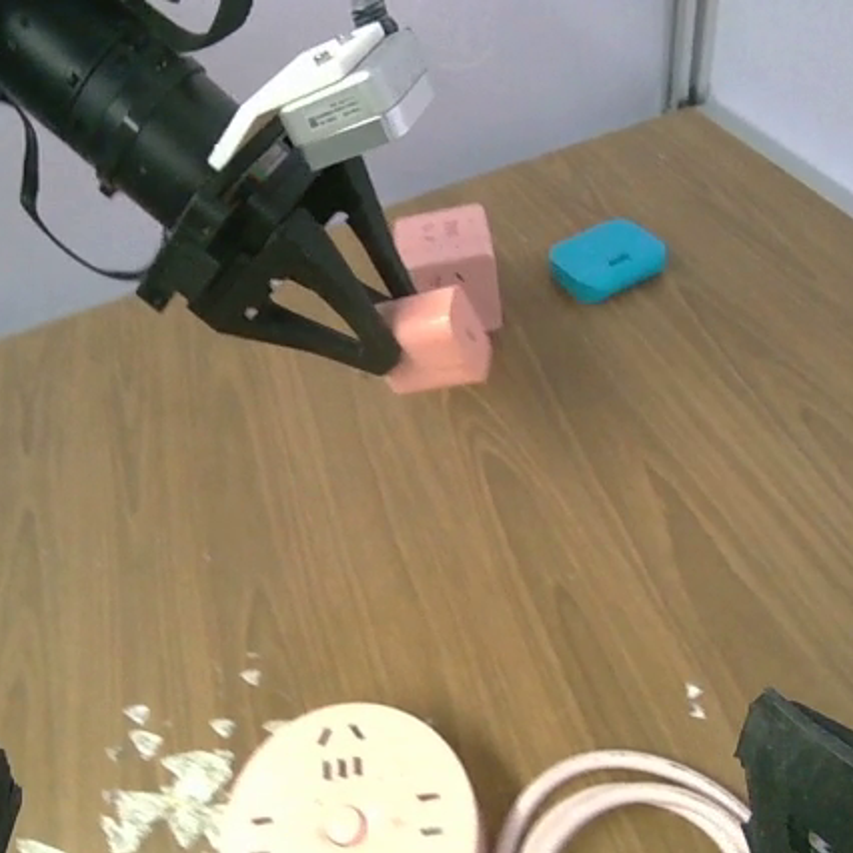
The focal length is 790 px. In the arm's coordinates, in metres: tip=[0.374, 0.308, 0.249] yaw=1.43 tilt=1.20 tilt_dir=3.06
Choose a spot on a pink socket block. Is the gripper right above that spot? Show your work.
Pink socket block: pixel (437, 329)
Spot straight below the gripper: below the picture
Gap right in the picture ≈ 0.010 m
Gap up in the picture ≈ 0.225 m
Picture right, in the arm's axes = (cos(yaw), sin(yaw)) = (cos(1.43), sin(1.43)) = (0.140, 0.990)
Picture up, in the arm's axes = (-sin(yaw), cos(yaw)) = (-0.990, 0.140)
Move = gap right × picture right + gap up × picture up = 0.010 × (0.140, 0.990) + 0.225 × (-0.990, 0.140) = (-0.221, 0.041) m
Goal = tip + move = (0.374, 0.308) + (-0.221, 0.041) = (0.153, 0.349) m
Distance to move = √((-0.221)² + 0.041²) = 0.225 m
Lined up (within 0.02 m)? 0.225 ≥ 0.02, so no
